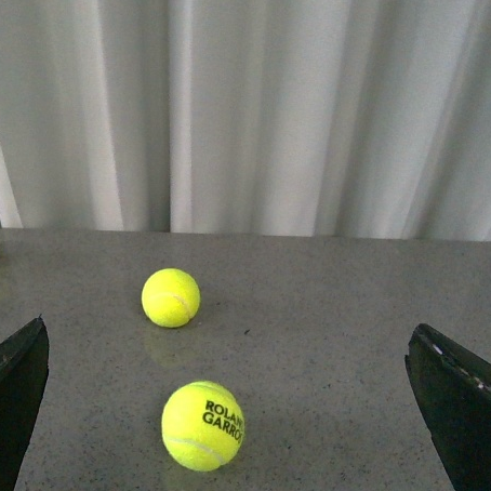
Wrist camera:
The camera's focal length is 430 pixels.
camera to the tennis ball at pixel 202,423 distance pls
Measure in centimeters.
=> Roughly 32.5 centimeters
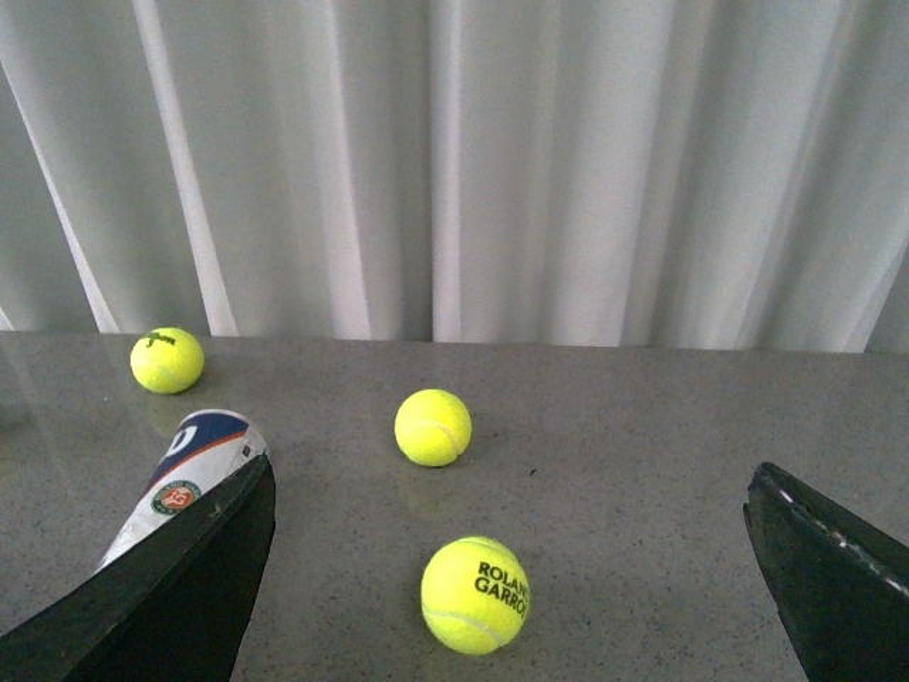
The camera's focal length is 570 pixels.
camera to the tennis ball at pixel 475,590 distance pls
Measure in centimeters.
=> Roughly 32.7 centimeters
